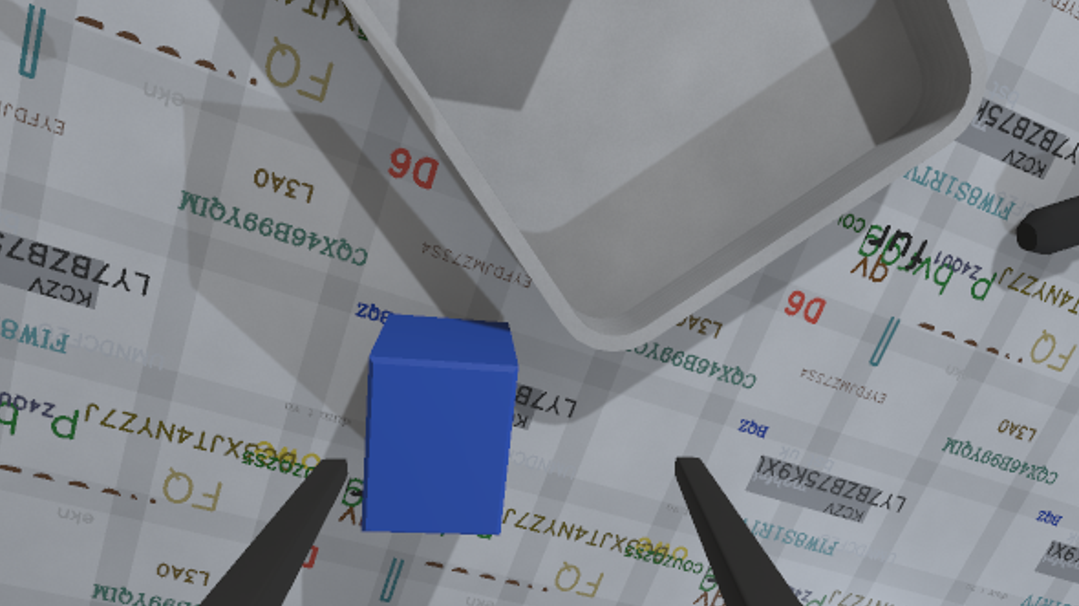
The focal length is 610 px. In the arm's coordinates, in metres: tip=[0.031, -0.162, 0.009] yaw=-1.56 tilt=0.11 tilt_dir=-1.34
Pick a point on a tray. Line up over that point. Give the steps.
Tray: at (657, 64)
Going straight down, the gripper lands at: (505, 421)
Offset right in the image ≈ 0.053 m
Offset up in the image ≈ 0.101 m
Image right, in the arm's axes = (cos(yaw), sin(yaw)) = (cos(-1.56), sin(-1.56)) = (0.011, -1.000)
Image up, in the arm's axes = (-sin(yaw), cos(yaw)) = (1.000, 0.011)
Move = offset right × image right + offset up × image up = 0.053 × (0.011, -1.000) + 0.101 × (1.000, 0.011) = (0.102, -0.052) m
New position = tip + move = (0.031, -0.162) + (0.102, -0.052) = (0.133, -0.214) m
Distance to move = √(0.102² + (-0.052)²) = 0.114 m
Already lined up (within 0.02 m)? 0.114 ≥ 0.02, so no
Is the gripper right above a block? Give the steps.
Block: at (438, 425)
Going straight down, the gripper lands at: (505, 421)
Offset right in the image ≈ -0.019 m
Offset up in the image ≈ 0.000 m
Image right, in the arm's axes = (cos(yaw), sin(yaw)) = (cos(-1.56), sin(-1.56)) = (0.011, -1.000)
Image up, in the arm's axes = (-sin(yaw), cos(yaw)) = (1.000, 0.011)
Move = offset right × image right + offset up × image up = -0.019 × (0.011, -1.000) + 0.000 × (1.000, 0.011) = (0.000, 0.019) m
New position = tip + move = (0.031, -0.162) + (0.000, 0.019) = (0.031, -0.143) m
Distance to move = √(0.000² + 0.019²) = 0.019 m
Lined up (within 0.02 m)? 0.019 < 0.02, so yes
